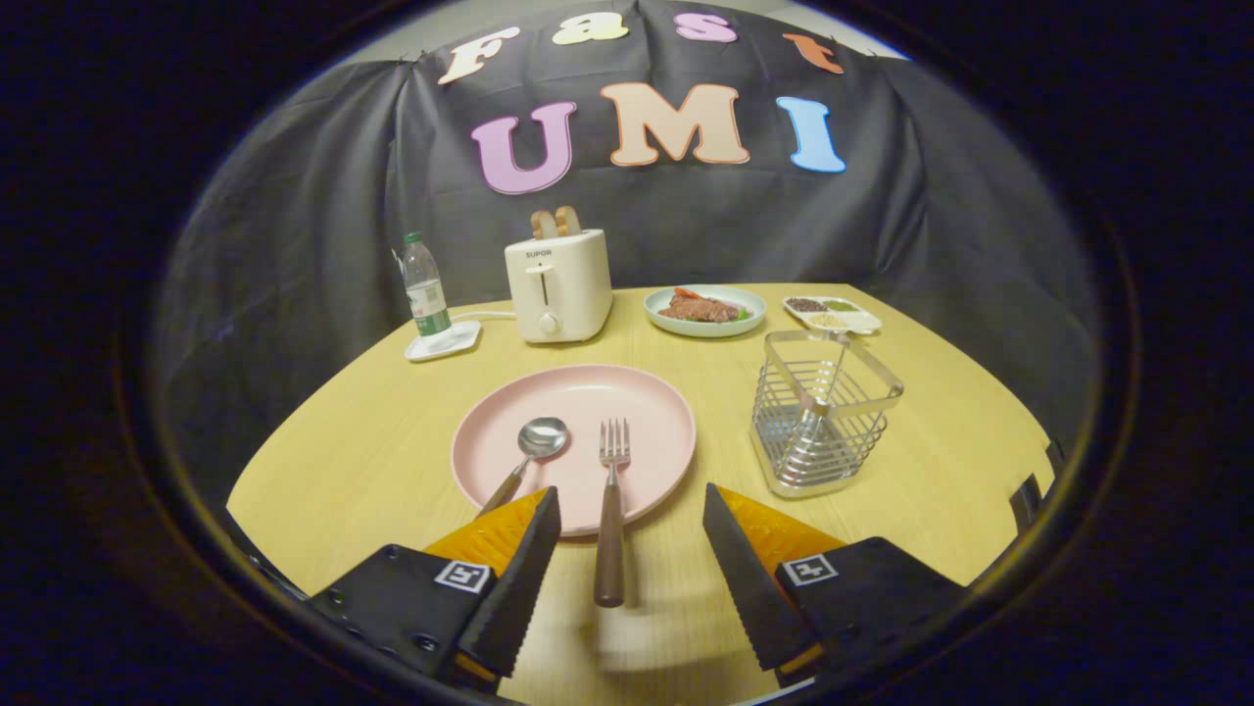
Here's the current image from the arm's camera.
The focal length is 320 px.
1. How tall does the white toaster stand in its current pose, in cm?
Its top is 16.2 cm up.
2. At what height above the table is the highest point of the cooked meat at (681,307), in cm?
Its top is 4.6 cm up.
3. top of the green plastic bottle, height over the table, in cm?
It reaches 21.4 cm.
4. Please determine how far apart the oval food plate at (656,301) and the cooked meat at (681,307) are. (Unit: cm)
~8.8 cm
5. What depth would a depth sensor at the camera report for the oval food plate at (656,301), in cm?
56.5 cm or so.
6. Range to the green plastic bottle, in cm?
It's about 41.6 cm away.
